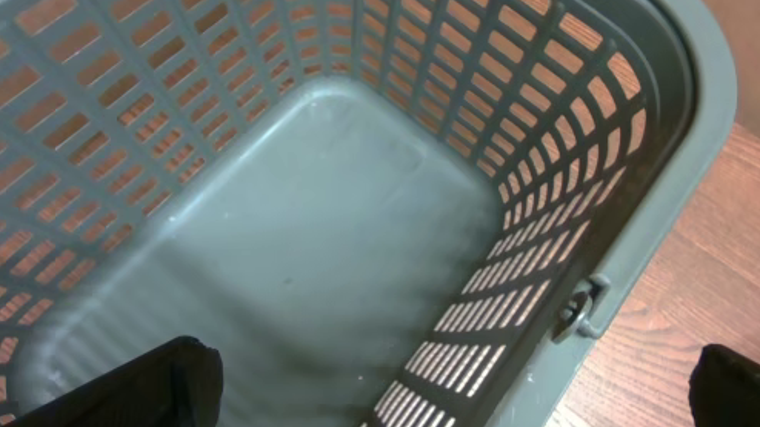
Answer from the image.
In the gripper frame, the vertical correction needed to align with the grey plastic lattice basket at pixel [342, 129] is 8.3 cm down.
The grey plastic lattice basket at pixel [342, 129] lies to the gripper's left.
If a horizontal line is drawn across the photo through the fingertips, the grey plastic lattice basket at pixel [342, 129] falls above it.
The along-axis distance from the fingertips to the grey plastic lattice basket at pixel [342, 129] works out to 37.5 cm.
